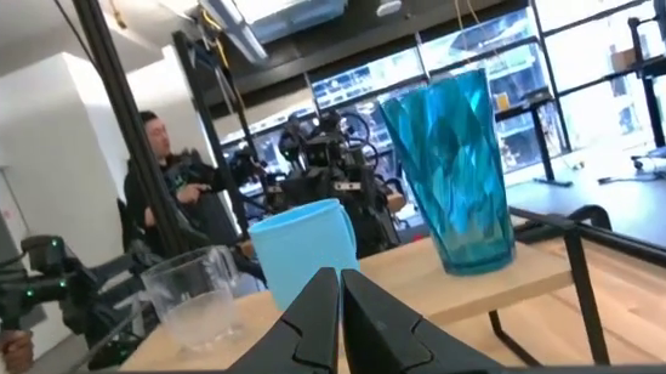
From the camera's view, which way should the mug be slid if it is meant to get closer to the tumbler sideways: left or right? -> right
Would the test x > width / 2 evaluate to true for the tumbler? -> yes
